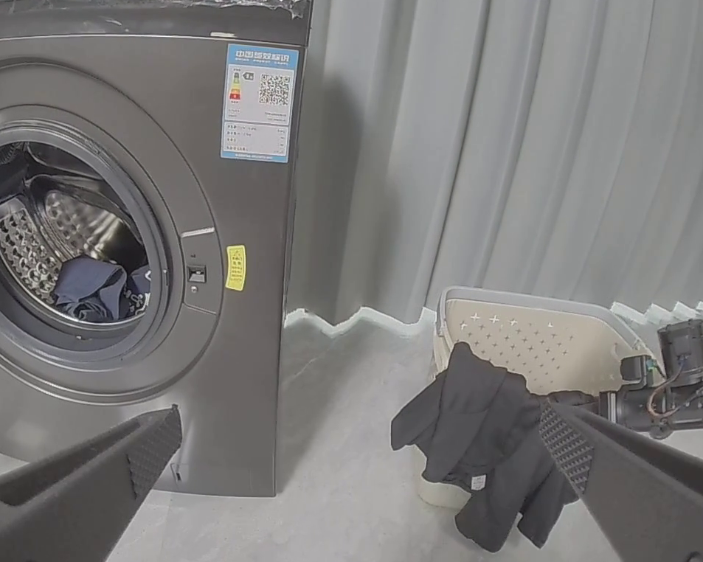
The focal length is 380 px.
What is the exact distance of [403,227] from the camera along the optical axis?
43.44 inches

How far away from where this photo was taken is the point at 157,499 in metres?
0.62

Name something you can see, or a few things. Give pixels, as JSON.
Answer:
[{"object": "perforated steel drum", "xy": [42, 239]}]

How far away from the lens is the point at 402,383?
3.309 feet

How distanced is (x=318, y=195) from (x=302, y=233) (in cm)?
11.9

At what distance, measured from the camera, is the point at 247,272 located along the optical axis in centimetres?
42.7

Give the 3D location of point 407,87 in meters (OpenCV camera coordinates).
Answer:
(0.152, -0.515, 0.934)

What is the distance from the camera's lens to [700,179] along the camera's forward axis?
1083 millimetres

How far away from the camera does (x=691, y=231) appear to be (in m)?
1.22

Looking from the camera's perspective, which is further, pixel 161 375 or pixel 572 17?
pixel 572 17

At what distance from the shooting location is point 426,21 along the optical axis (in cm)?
83.5

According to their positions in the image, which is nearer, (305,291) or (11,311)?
(11,311)

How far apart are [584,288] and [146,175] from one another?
4.779 ft

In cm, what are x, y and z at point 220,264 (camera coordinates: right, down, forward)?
(-14.8, -1.7, 42.2)

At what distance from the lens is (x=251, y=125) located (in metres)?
0.35

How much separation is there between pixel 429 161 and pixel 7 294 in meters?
0.97

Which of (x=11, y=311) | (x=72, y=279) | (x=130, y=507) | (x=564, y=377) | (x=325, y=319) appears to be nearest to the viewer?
(x=130, y=507)

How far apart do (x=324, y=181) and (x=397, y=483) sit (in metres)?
0.74
